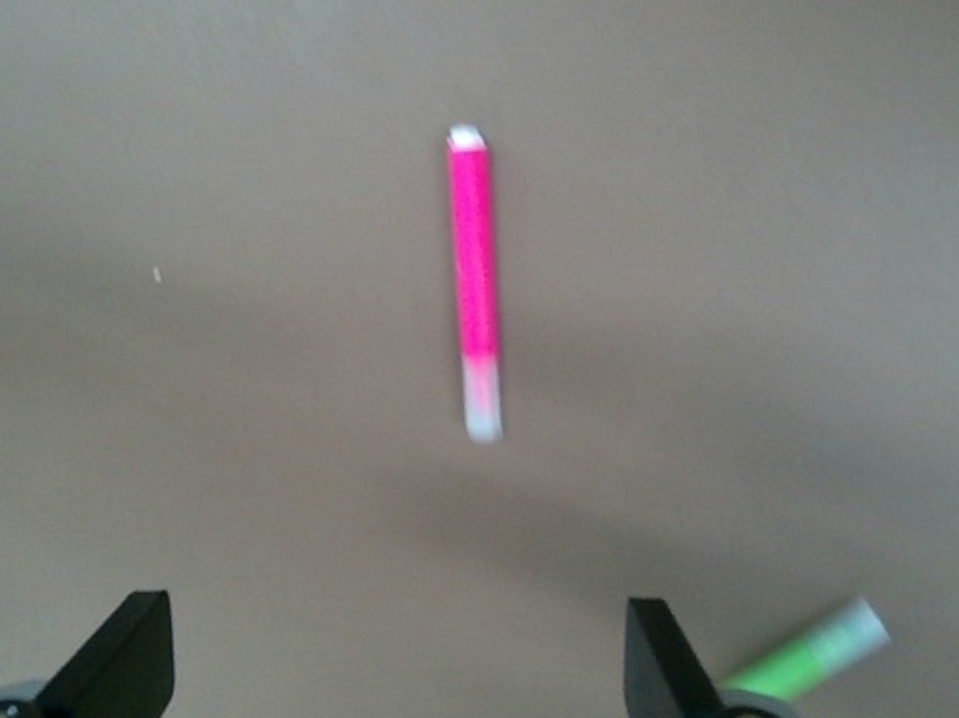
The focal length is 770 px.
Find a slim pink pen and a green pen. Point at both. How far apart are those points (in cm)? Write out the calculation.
Slim pink pen: at (467, 152), depth ~ 32.1 cm
Green pen: at (848, 635), depth ~ 35.2 cm
Difference in the image plane ~ 27.7 cm
Depth difference = 35.2 - 32.1 = 3.1 cm
Straight-line distance = sqrt(difference in the image plane**2 + depth difference**2) = sqrt(27.7**2 + 3.1**2) = 27.9 cm
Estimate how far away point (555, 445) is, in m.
0.356
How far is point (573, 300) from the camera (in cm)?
34.0
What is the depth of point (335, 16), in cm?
32.2
